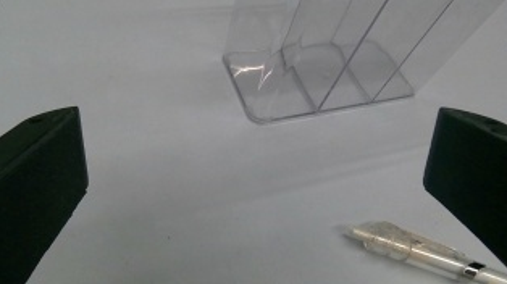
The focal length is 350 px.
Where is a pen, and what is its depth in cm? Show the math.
Pixel: (389, 241)
Edge pixels: (440, 275), (449, 249)
Span in pixels = √((449 - 440)² + (275 - 249)²) = 28 px
True span ≈ 1.3 cm
Depth = focal length × true span / span in pixels = 350 × 1.3 / 28 = 16.2 cm
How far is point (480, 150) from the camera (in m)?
0.078
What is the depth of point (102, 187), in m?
0.165
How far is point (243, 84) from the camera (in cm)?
22.0
